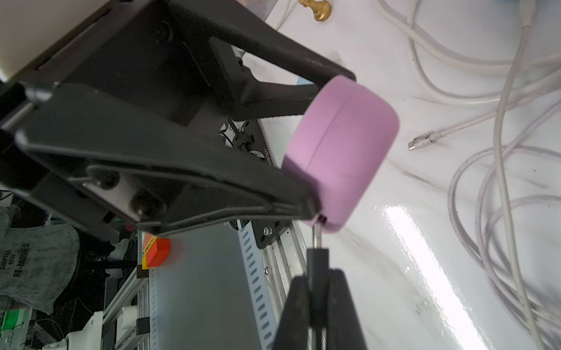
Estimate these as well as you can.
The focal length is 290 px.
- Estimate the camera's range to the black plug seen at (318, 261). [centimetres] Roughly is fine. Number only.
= 9
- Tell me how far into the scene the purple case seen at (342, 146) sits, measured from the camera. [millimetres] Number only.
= 83
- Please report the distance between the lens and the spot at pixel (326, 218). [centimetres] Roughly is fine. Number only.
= 10
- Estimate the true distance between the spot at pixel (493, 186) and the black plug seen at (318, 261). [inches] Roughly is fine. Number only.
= 8
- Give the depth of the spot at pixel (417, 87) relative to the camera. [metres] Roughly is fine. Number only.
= 0.28
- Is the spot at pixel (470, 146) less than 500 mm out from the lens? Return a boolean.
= true
